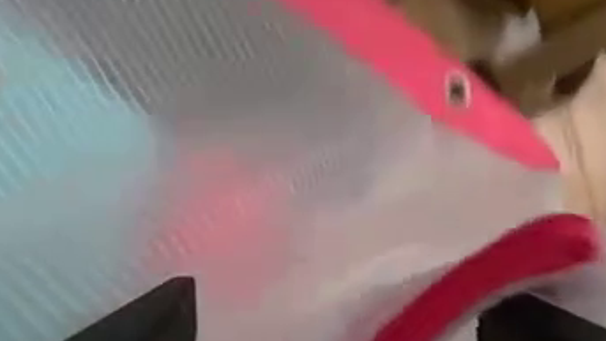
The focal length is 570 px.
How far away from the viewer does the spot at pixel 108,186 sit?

6.3 in

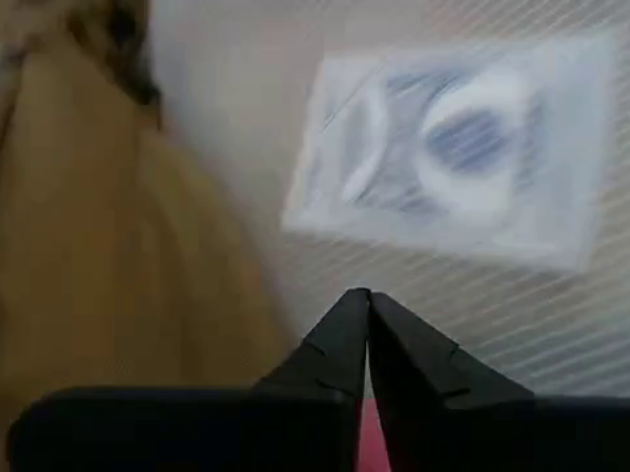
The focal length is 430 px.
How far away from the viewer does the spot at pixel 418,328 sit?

3.2 in

